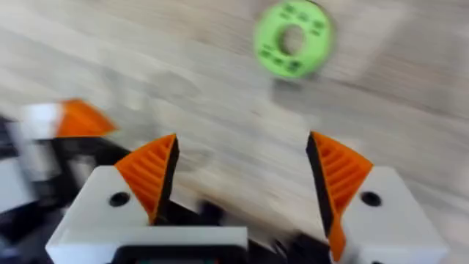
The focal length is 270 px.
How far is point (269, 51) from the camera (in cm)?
33.0
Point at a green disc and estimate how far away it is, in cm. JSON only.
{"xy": [298, 13], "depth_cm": 30.2}
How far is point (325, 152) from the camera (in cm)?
14.7
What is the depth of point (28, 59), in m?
0.55
